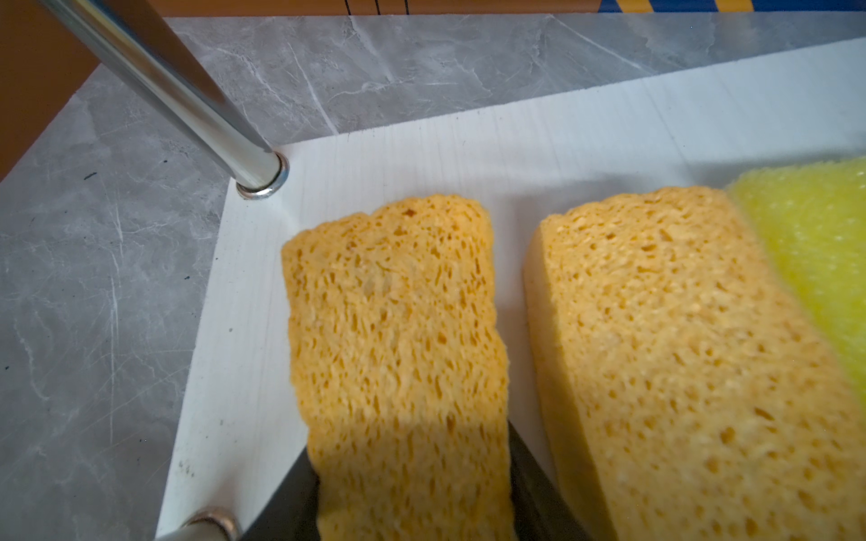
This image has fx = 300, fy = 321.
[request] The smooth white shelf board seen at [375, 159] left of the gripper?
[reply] yes
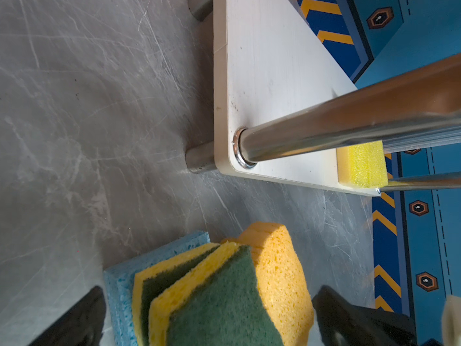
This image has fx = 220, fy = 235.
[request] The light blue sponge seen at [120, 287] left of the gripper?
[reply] yes
